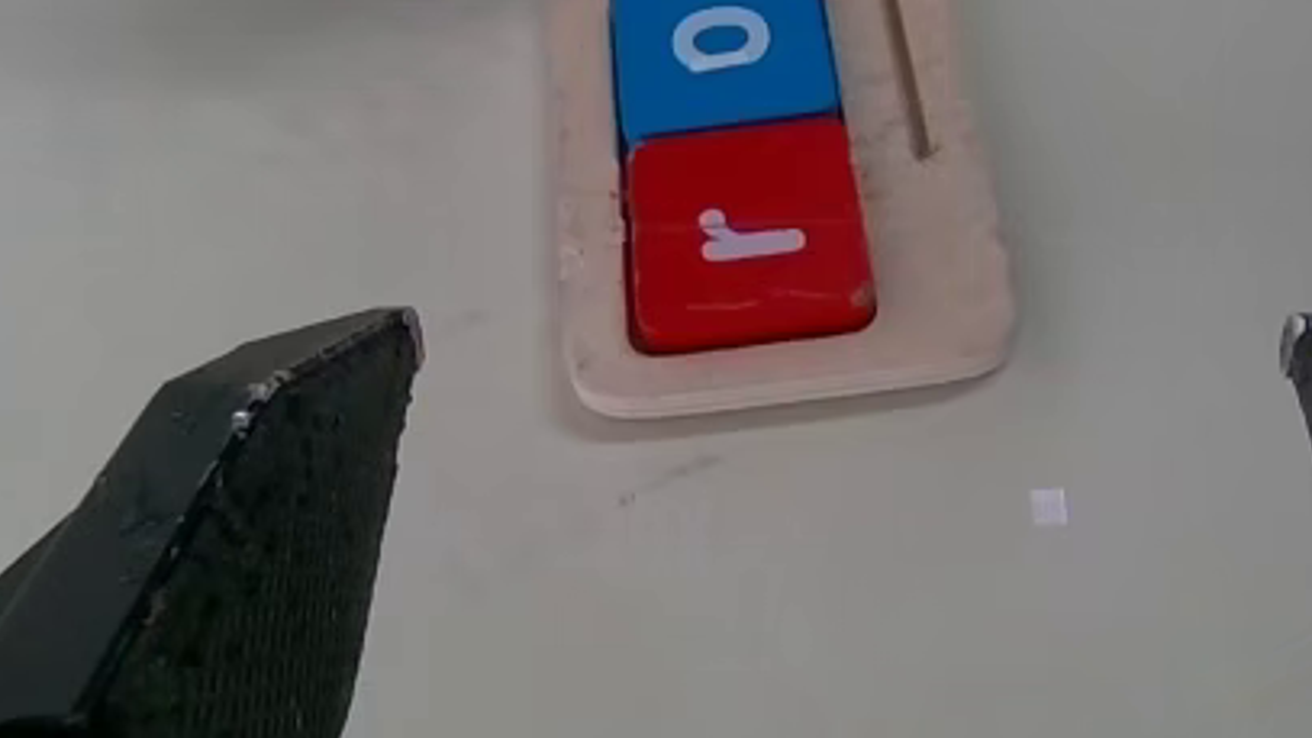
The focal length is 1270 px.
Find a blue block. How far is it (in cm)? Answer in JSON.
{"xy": [720, 43], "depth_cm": 18.3}
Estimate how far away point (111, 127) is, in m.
0.19
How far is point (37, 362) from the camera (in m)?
0.17
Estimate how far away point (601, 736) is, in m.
0.14
